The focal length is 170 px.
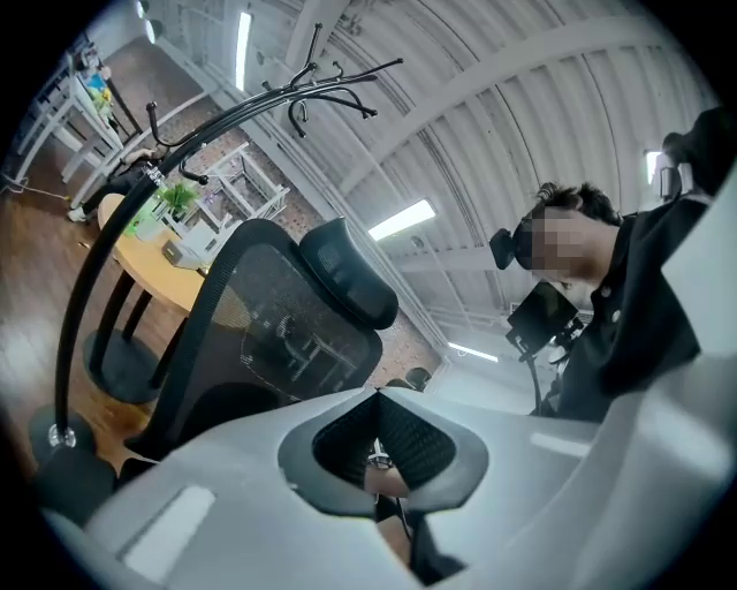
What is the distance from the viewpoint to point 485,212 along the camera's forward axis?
5.386ft

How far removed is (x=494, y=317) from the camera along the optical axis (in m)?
2.51

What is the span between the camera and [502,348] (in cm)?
316.3

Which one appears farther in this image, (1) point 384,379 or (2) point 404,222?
(1) point 384,379

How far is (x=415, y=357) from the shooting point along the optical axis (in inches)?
167.42

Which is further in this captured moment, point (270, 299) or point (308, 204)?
point (308, 204)

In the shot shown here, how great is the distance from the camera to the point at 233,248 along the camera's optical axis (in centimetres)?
24.5

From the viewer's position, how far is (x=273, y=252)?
30.3cm

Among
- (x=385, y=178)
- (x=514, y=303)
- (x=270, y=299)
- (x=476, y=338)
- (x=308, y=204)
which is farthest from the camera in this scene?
(x=476, y=338)

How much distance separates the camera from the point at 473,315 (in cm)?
284.7

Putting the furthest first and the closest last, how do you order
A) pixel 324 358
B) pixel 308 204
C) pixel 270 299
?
pixel 308 204 → pixel 324 358 → pixel 270 299

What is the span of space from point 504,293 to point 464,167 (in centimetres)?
186.2

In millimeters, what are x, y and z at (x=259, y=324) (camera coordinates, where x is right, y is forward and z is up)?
(-230, 313, -52)

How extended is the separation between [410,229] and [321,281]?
256.8 cm

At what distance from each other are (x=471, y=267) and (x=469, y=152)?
4.402ft

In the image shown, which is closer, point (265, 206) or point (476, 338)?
point (265, 206)

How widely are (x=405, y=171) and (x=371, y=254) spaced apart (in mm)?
1613

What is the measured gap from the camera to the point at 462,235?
2.11m

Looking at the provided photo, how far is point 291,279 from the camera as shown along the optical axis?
0.34m

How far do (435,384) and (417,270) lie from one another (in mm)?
3260

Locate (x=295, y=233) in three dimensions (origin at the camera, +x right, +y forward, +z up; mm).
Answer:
(-1279, 2612, 1074)

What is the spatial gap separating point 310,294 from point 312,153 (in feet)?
11.11

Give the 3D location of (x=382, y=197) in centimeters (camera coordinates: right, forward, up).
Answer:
(14.0, 237.1, 150.7)
